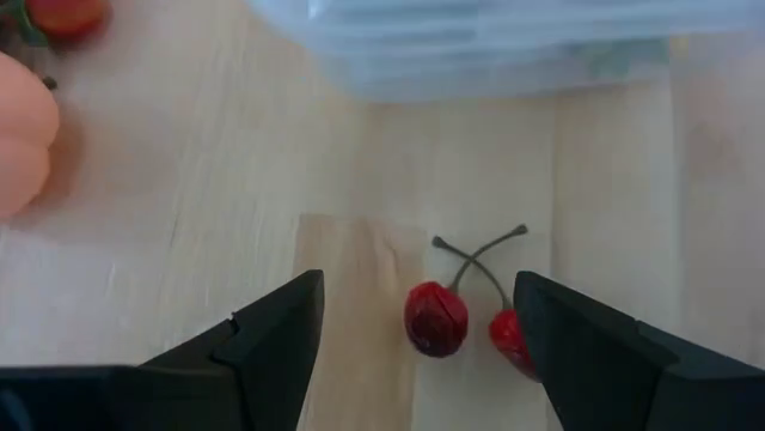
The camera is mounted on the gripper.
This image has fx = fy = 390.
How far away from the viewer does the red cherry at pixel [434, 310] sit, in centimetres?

About 11.5 cm.

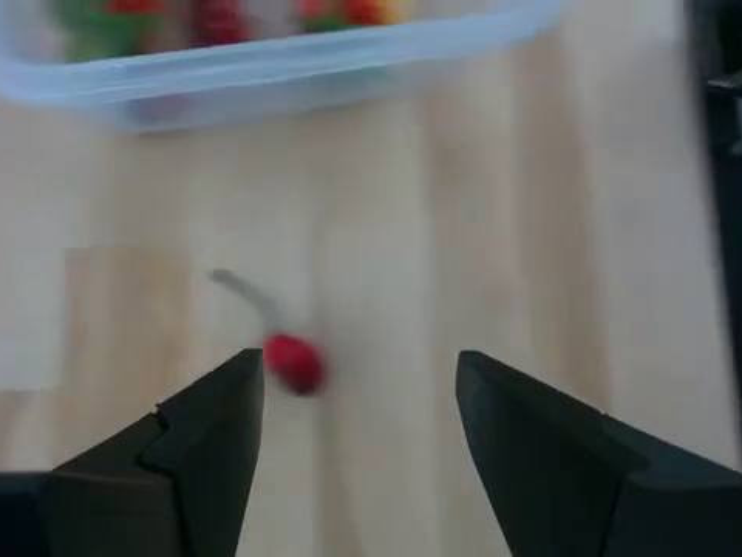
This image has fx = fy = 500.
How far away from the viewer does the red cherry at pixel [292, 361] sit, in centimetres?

About 16.8 cm.

